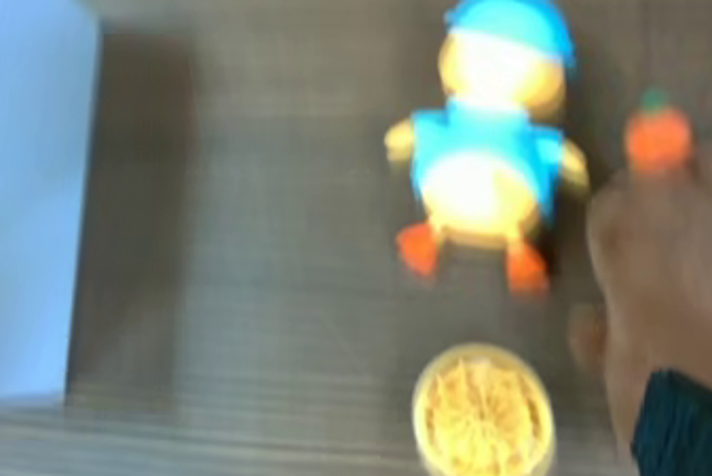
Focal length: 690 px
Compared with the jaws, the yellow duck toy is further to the right in the image.
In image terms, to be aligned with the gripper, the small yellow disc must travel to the left.
